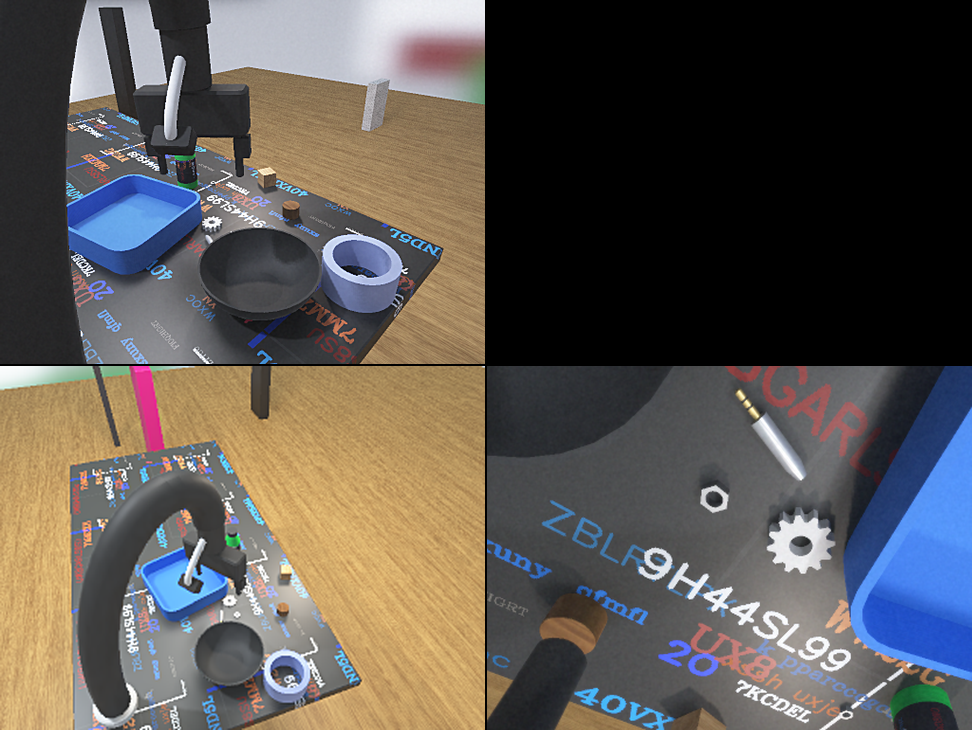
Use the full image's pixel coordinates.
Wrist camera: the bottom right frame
[request] Current distance from fingertips to the plug? Measure in mm.
[reply] I'd put it at 118 millimetres.
[request] Ignoring left-right and up-down, how far ahead of the fingers along the gripper's pointing direction is the cylinder? Measure in mm.
[reply] Roughly 109 millimetres ahead of the tips.
[request] How much do the fingers need to go left or right to get in line with the cylinder? Measure in mm.
[reply] For the cylinder: 123 millimetres left.
